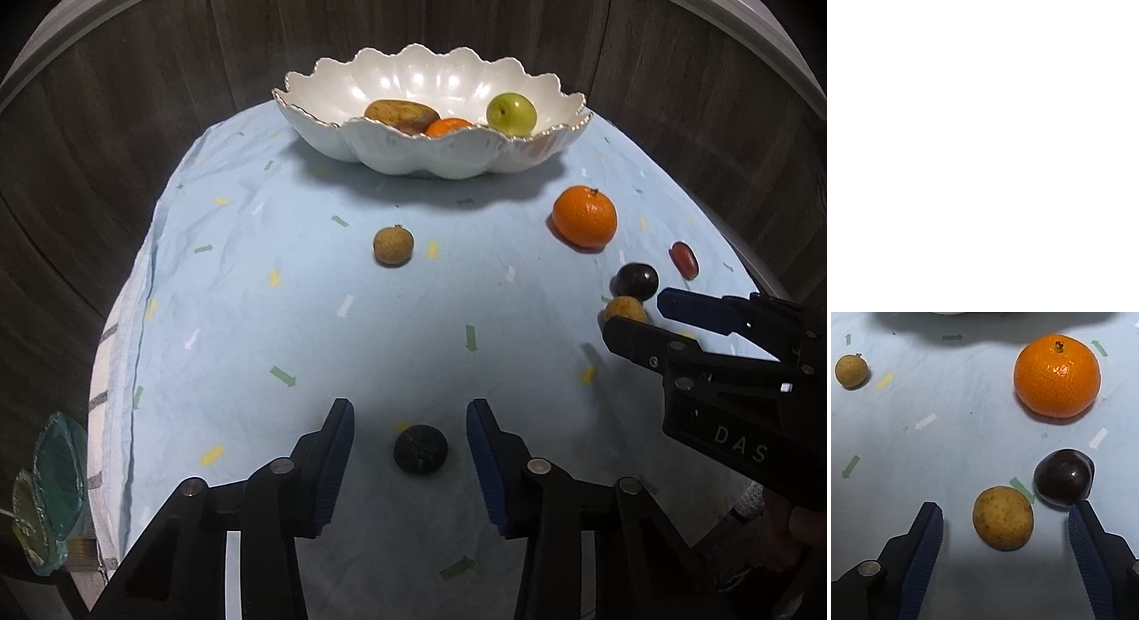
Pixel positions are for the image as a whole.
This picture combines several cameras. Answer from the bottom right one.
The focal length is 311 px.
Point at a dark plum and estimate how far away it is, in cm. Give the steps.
Location: (1064, 474)
Edge pixels: (1056, 507), (1070, 448)
Size in pixels = √((1070 − 1056)² + (507 − 448)²) = 61 px
Physical size ≈ 2.6 cm
Depth = focal length × physical size / size in pixels = 311 × 2.6 / 61 = 13.3 cm
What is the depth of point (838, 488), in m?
0.15
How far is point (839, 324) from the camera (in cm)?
23.2
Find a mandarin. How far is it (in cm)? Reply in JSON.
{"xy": [1057, 375], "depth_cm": 14.6}
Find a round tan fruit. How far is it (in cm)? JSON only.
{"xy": [1002, 517], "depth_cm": 11.9}
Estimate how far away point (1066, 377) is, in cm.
14.6
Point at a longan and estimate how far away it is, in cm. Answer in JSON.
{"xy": [851, 371], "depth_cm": 18.2}
